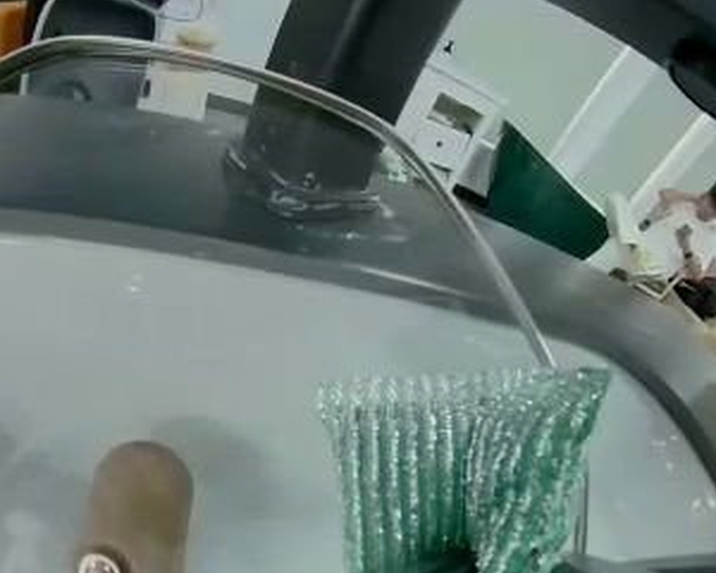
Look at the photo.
The estimated depth of the surface at 597,72 from the camera is 2188 millimetres.
In camera coordinates, the surface at 390,280 has a depth of 138 millimetres.
The surface at 466,292 is at a depth of 148 millimetres.
Comparing the surface at 547,545 with the surface at 657,115, the nearer to the camera is the surface at 547,545.
From the viewpoint of this photo, the surface at 268,177 is 142 millimetres away.
